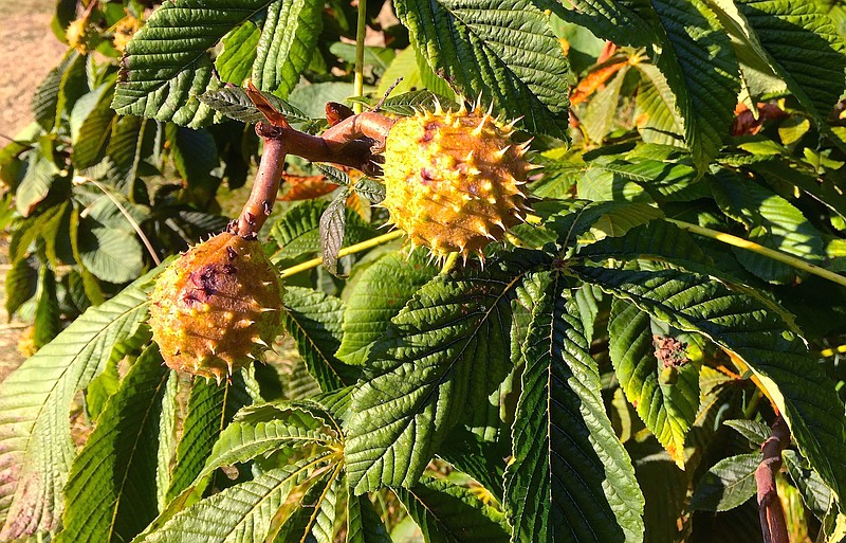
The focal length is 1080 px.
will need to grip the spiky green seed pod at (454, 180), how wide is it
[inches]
Somewhere near 1.9 in.
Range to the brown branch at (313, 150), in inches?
The depth is 14.2 in.
